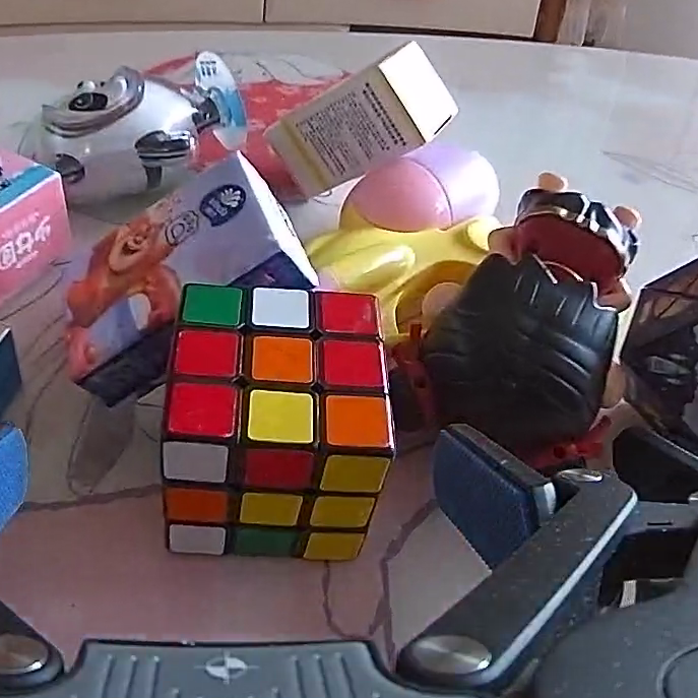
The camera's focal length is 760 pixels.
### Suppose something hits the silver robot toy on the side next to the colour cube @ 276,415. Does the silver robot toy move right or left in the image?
left

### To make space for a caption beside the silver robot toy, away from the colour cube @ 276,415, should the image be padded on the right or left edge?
left

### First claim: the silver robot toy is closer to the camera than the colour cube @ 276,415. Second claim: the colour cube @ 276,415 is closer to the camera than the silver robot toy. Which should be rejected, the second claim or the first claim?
the first claim

